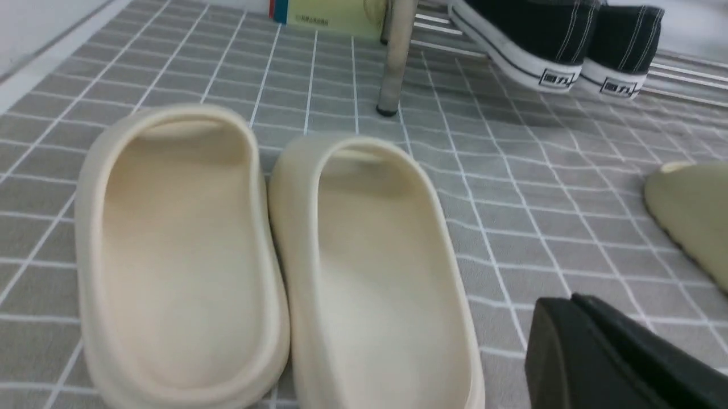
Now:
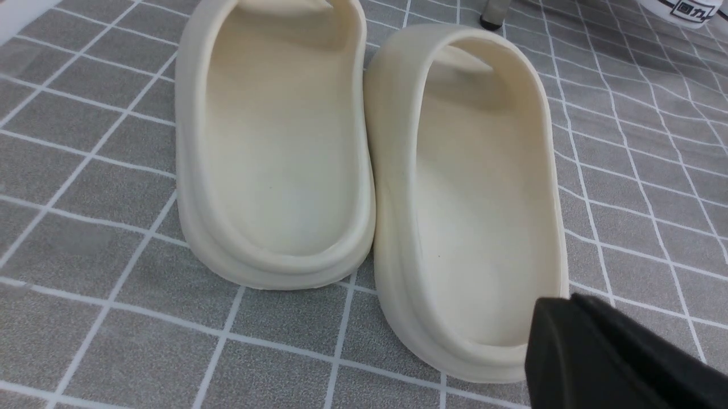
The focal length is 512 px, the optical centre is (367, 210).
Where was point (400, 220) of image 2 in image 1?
[309, 327]
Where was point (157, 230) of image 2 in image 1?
[65, 382]
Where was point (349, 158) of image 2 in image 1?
[256, 271]
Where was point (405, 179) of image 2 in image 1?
[310, 285]
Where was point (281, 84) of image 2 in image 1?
[183, 207]
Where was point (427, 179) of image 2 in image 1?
[339, 276]
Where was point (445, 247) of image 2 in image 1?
[362, 342]
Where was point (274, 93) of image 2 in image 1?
[178, 217]
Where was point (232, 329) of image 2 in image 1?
out of view
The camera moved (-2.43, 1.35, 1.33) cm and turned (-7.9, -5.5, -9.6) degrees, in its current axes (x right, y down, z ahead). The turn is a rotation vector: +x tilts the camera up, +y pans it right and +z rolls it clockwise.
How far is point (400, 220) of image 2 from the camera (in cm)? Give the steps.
In image 1: (309, 327)
Lens distortion: small
Corrected for the turn = (309, 327) rotated by (7.9, 5.5, 9.6) degrees = (347, 247)
Parallax in x = 347 - 400 = -53 px
Pixels from centre = 347 - 367 = -20 px
Depth = (focal length * move right - pixels from centre * move ahead) / parallax = (512 * (-2.43) - (-20) * 1.33) / (-53) = (-1244.16 - (-26.6)) / (-53) = -1217.56 / (-53) = 23.0 cm
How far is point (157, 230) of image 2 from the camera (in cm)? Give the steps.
In image 1: (65, 382)
Lens distortion: small
Corrected for the turn = (65, 382) rotated by (7.9, 5.5, 9.6) degrees = (119, 256)
Parallax in x = 119 - 157 = -38 px
Pixels from centre = 119 - 367 = -248 px
Depth = (focal length * move right - pixels from centre * move ahead) / parallax = (512 * (-2.43) - (-248) * 1.33) / (-38) = (-1244.16 - (-329.84)) / (-38) = -914.32 / (-38) = 24.1 cm
